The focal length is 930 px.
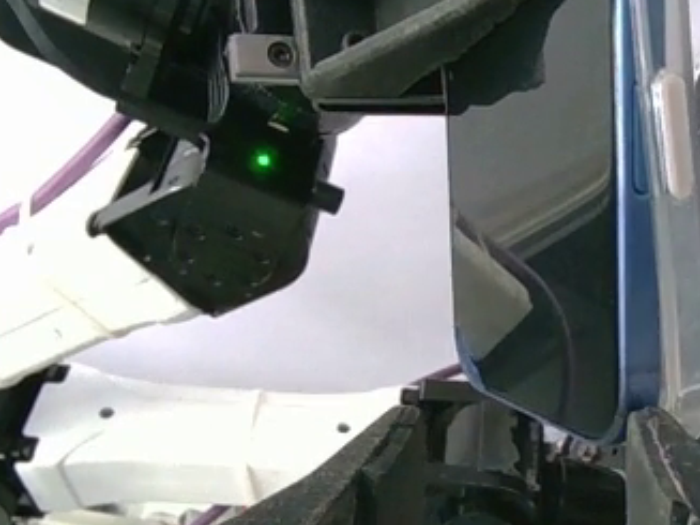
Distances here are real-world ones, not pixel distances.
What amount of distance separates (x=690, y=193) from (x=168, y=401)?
0.41 metres

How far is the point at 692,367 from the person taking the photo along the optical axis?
133 mm

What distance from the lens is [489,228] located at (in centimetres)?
18.1

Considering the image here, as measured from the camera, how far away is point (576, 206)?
0.491 ft

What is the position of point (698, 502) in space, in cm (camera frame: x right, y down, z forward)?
(3.6, 2.5, 9.1)

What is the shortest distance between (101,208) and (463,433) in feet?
0.69

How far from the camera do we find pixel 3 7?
304 mm

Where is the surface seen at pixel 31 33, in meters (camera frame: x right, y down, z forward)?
(-0.089, -0.066, 0.300)

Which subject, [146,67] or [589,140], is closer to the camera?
[589,140]

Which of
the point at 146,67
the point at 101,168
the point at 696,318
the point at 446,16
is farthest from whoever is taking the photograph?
the point at 101,168

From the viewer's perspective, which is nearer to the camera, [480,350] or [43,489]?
[480,350]

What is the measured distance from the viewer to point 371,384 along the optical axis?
2.711 feet

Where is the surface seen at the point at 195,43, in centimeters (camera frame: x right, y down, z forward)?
(-4.5, -6.7, 30.9)

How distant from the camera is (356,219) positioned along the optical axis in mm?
761

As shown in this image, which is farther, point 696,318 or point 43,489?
point 43,489

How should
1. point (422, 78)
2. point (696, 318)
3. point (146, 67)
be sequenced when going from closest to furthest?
point (696, 318) < point (422, 78) < point (146, 67)

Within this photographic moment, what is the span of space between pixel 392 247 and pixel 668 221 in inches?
25.12

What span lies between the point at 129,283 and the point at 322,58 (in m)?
0.20

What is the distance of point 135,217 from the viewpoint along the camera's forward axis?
0.35 m

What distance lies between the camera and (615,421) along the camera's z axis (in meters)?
0.14

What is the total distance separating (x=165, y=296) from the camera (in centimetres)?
38.6

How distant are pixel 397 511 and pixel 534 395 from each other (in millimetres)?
54

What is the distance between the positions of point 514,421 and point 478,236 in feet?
1.03
